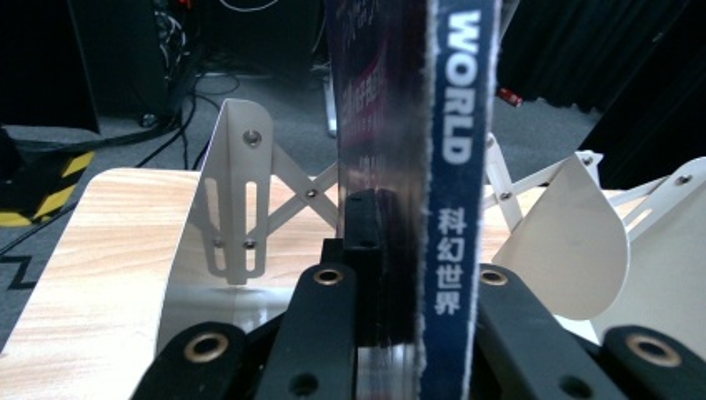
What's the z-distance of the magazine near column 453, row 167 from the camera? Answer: 4.2 cm
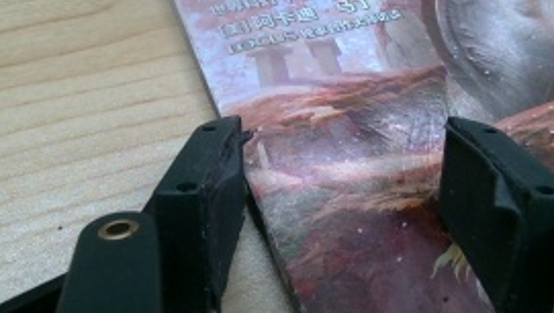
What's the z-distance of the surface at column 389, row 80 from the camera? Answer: 12.0 cm
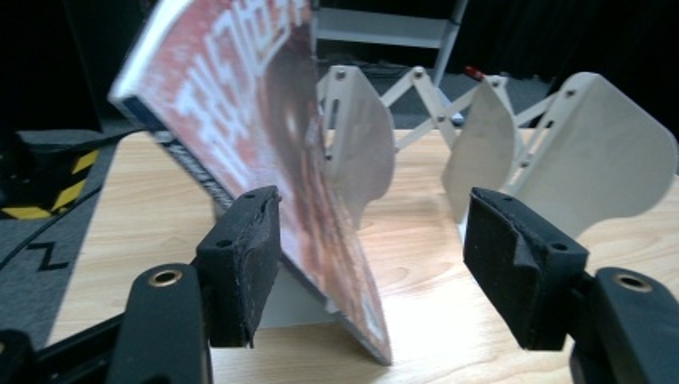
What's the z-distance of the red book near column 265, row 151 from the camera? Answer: 17.4 cm
